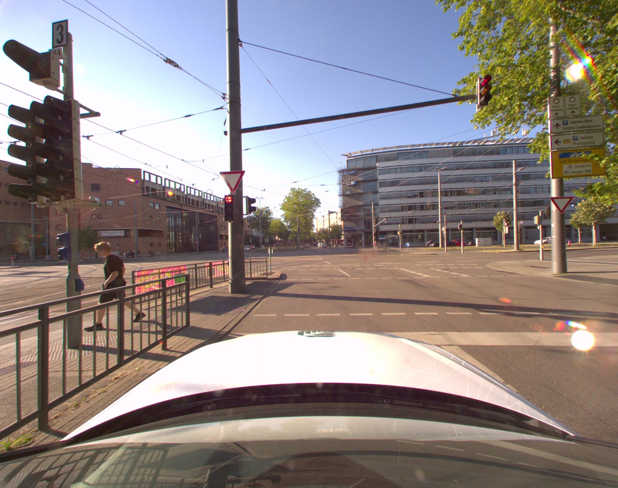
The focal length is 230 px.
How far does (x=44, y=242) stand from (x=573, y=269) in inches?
2996

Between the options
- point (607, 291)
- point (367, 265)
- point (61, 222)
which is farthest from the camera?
point (61, 222)

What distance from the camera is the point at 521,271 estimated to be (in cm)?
1154

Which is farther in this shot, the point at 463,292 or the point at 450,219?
the point at 450,219

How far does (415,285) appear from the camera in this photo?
8349 mm

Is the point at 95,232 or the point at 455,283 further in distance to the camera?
the point at 95,232

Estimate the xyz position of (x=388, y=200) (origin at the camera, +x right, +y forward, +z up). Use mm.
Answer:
(19236, 59603, 10688)

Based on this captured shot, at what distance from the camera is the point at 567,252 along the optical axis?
2134 centimetres

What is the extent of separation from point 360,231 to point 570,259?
4770 cm

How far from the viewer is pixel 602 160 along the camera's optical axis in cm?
985

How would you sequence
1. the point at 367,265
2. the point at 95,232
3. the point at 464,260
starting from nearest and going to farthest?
1. the point at 367,265
2. the point at 464,260
3. the point at 95,232

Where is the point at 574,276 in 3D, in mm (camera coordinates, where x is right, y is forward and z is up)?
(10563, 9335, -1363)

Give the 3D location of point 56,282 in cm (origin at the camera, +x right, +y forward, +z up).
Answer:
(-1346, 1212, -206)

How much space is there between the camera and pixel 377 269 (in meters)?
13.2

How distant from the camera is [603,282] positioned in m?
8.08

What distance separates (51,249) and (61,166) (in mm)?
72275

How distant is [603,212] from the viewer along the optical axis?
25.8 metres

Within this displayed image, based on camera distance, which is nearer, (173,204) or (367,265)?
(367,265)

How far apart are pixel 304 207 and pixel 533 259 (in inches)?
2199

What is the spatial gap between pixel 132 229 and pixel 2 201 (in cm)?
2529

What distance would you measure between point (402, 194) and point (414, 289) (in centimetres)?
5682

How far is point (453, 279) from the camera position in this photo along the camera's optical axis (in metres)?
9.50

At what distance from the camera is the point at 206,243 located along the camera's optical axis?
7230cm
